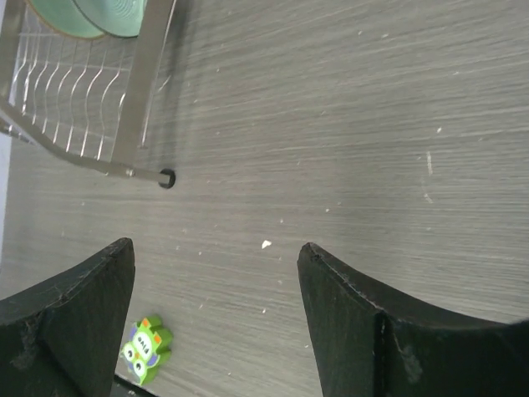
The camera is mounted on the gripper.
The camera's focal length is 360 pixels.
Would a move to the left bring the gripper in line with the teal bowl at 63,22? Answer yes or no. yes
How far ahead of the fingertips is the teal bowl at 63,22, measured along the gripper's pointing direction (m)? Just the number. 0.338
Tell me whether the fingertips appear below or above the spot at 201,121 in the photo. below
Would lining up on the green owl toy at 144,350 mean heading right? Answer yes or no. no
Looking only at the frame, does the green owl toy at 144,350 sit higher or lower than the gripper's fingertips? lower
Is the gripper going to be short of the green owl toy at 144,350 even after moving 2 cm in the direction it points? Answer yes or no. yes
